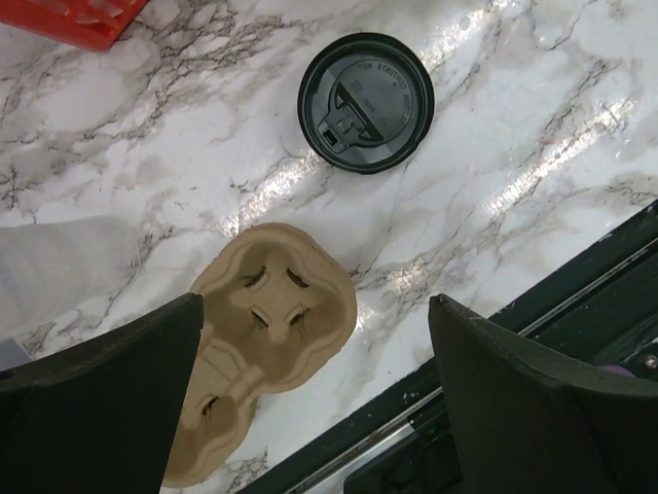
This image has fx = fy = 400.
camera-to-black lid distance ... 283 millimeters.
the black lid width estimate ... 93 millimeters.
